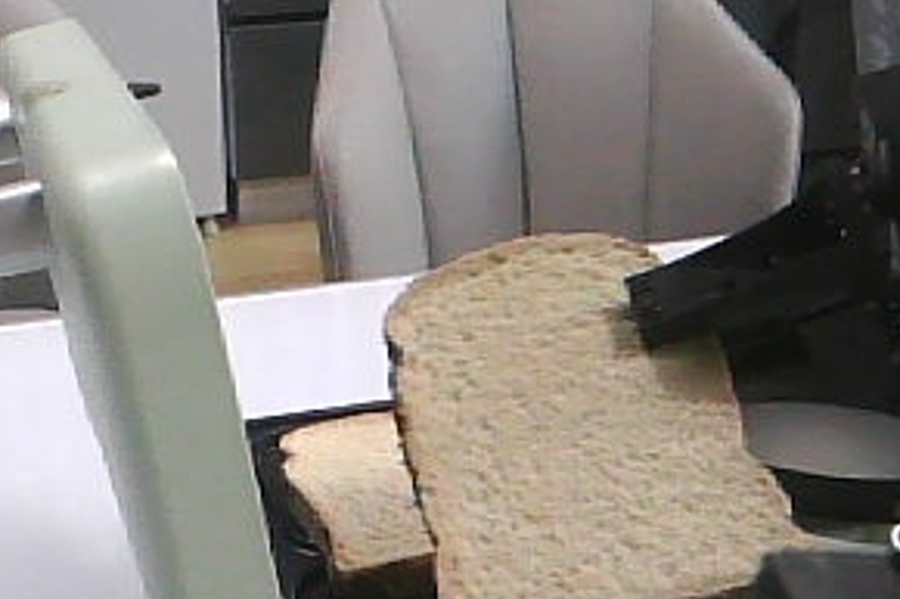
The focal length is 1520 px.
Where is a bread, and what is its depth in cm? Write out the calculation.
Location: (597, 501)
Opposite edges: (418, 477), (735, 398)
Span in the image = √((735 − 418)² + (477 − 398)²) = 327 px
Real span ≈ 9.8 cm
Depth = focal length × real span ÷ span in the image = 1520 × 9.8 ÷ 327 = 45.6 cm
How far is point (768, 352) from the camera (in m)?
0.476
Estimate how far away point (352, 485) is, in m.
0.572
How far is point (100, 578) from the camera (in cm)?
64.9
